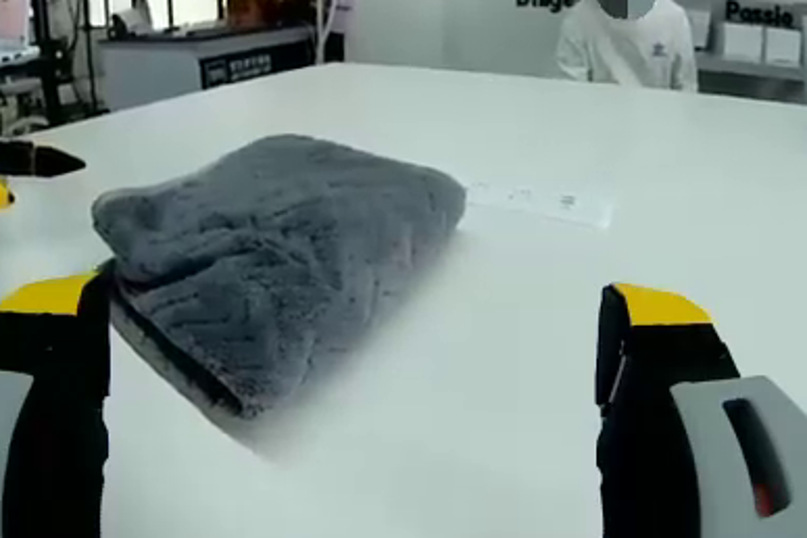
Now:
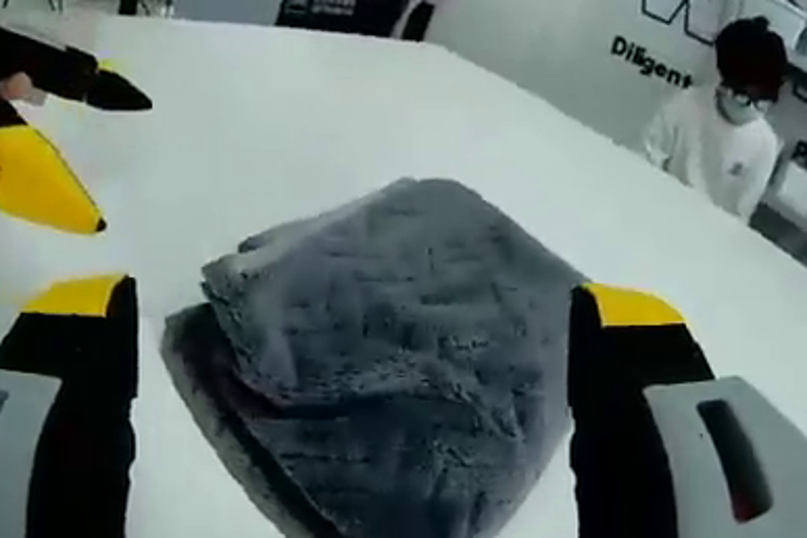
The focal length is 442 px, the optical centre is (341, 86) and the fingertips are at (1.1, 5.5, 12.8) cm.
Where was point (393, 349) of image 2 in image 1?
[219, 230]
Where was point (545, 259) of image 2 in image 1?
[361, 159]
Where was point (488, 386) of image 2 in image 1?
[290, 237]
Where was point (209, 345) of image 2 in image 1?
[116, 274]
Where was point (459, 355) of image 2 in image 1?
[267, 223]
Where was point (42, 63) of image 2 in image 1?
out of view
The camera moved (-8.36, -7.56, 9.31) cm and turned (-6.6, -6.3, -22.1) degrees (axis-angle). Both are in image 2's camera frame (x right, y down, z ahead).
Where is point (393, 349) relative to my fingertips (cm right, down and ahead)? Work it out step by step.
Same point in image 1: (219, 230)
Lens distortion: too large to triangulate
Depth by eye ≈ 15.1 cm
Right of the camera ≈ 2.0 cm
Down from the camera ≈ 10.3 cm
Offset = (right, down, depth) - fingertips = (2.0, 10.3, 15.1) - (1.1, 5.5, 12.8) = (0.9, 4.8, 2.3) cm
Between the fingers? no
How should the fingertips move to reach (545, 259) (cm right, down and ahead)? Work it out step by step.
Same point in image 1: (361, 159)
Lens distortion: too large to triangulate
Depth by eye ≈ 22.2 cm
Right of the camera ≈ 11.8 cm
Down from the camera ≈ 10.0 cm
Offset = (right, down, depth) - fingertips = (11.8, 10.0, 22.2) - (1.1, 5.5, 12.8) = (10.7, 4.5, 9.4) cm
Between the fingers? no
